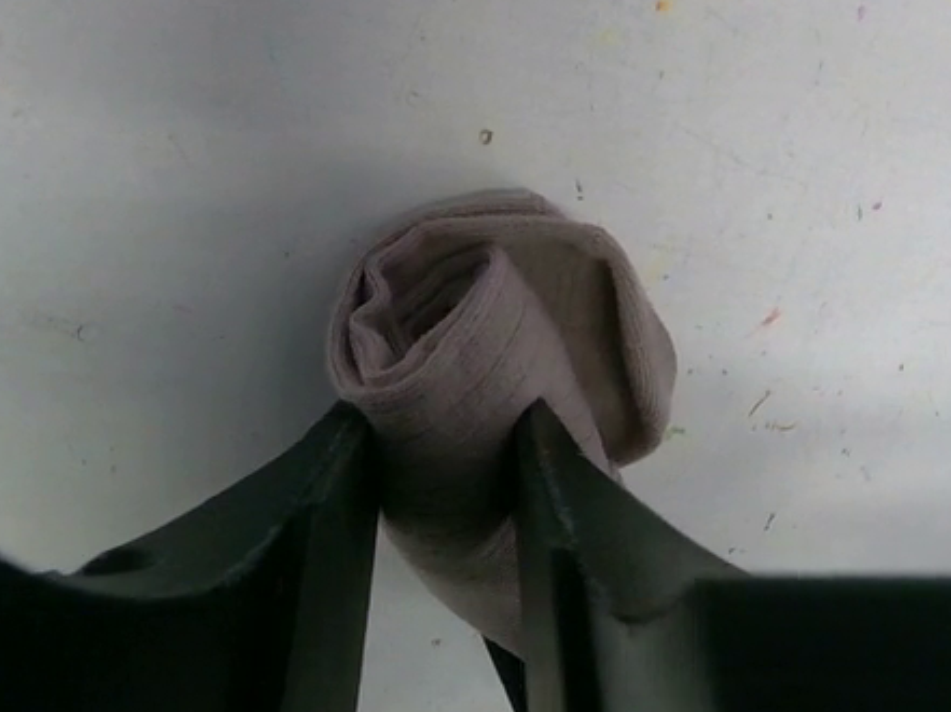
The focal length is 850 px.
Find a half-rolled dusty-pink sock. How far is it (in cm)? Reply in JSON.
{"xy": [494, 305], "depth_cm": 14.2}
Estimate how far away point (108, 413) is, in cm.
14.1
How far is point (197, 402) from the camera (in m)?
0.149
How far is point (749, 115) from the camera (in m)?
0.185
